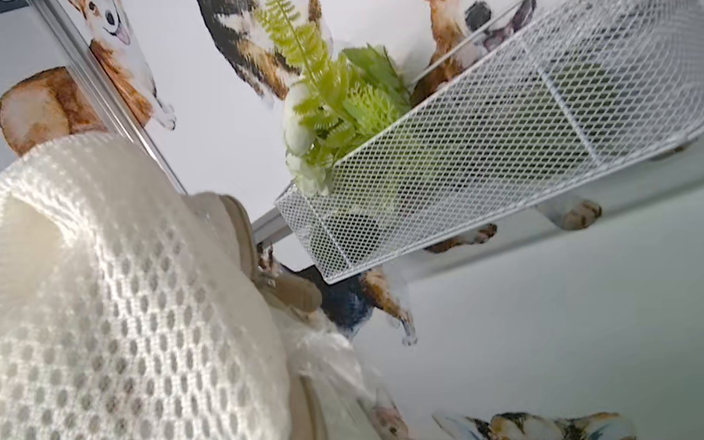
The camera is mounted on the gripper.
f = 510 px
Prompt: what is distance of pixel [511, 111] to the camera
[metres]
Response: 0.375 m

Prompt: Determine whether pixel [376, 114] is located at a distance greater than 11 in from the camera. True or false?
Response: True

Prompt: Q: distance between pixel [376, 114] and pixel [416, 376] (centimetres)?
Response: 46.7 cm

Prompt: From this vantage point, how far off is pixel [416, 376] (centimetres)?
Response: 78.3 cm

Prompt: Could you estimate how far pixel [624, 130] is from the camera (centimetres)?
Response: 34.1 cm

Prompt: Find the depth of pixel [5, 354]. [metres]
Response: 0.092 m

